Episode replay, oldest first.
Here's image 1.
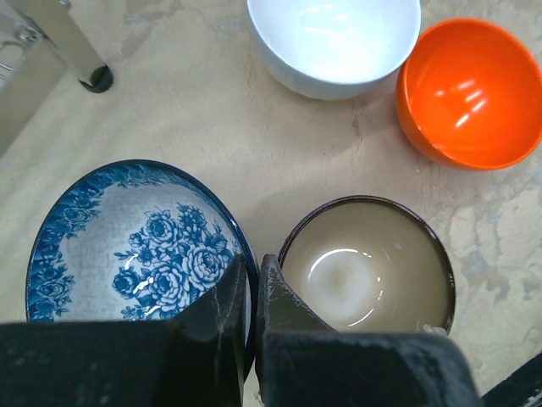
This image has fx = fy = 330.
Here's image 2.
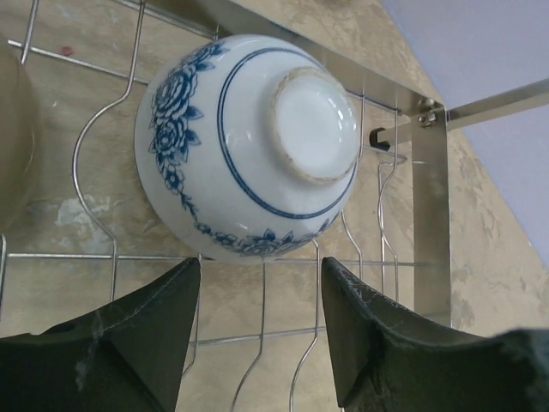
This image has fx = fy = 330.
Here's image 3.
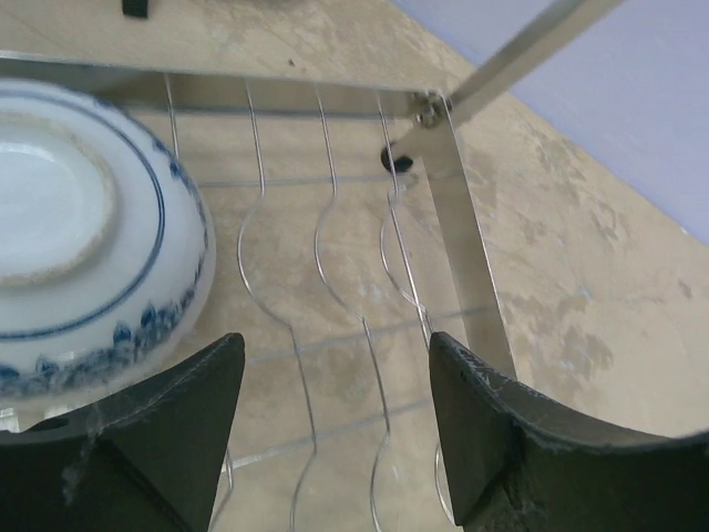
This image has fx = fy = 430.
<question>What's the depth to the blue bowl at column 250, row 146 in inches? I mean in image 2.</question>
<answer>Roughly 4.7 inches</answer>
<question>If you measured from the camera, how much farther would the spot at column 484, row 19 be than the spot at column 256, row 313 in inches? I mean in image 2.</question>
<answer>Roughly 3.5 inches</answer>
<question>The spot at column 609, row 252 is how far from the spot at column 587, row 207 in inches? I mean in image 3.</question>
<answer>Roughly 1.8 inches</answer>
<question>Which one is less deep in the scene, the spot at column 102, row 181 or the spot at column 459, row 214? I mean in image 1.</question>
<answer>The spot at column 102, row 181</answer>
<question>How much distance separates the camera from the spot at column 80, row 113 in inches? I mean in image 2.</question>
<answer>Roughly 7.1 inches</answer>
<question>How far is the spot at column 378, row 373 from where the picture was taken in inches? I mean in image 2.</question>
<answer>Roughly 2.6 inches</answer>
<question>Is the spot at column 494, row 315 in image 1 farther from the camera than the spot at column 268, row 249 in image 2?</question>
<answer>Yes</answer>
